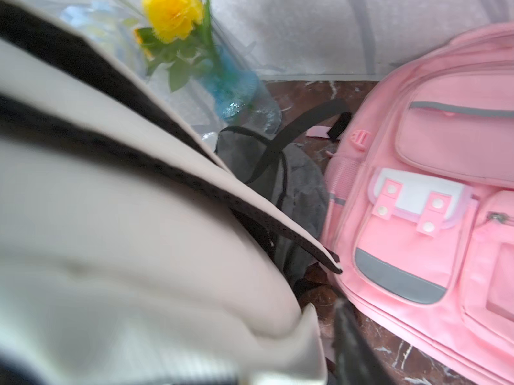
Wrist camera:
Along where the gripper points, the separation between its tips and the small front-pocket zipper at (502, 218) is 151 millimeters.
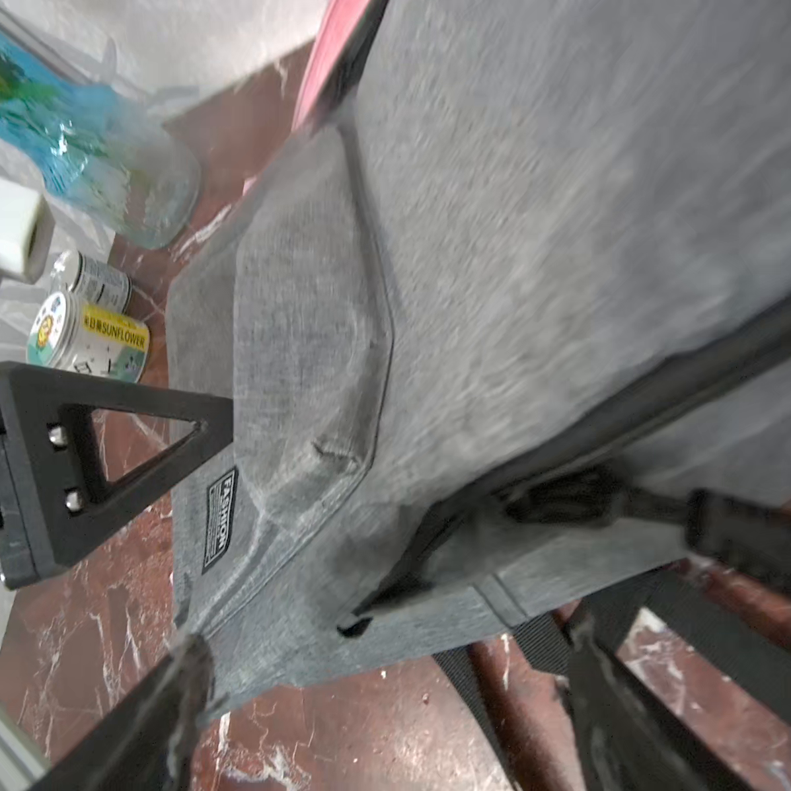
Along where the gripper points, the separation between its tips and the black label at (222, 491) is 108 millimeters.
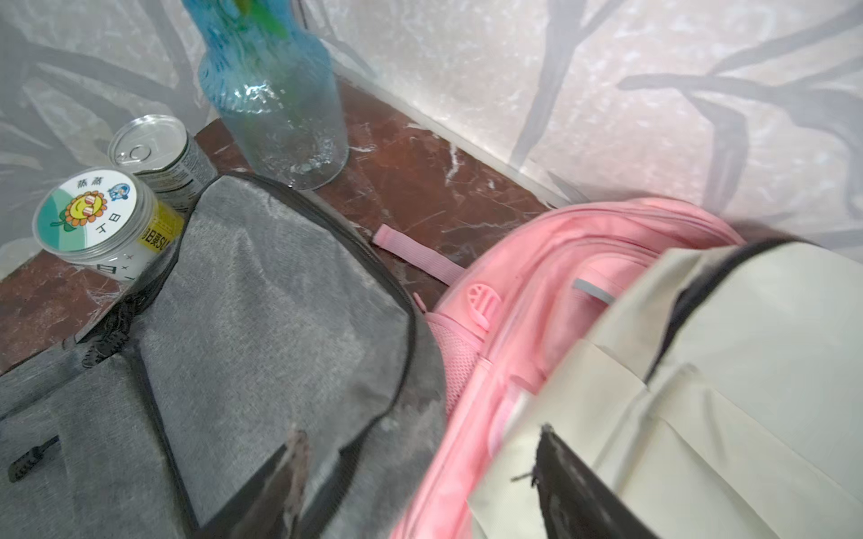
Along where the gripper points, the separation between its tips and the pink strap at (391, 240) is 262 millimeters.
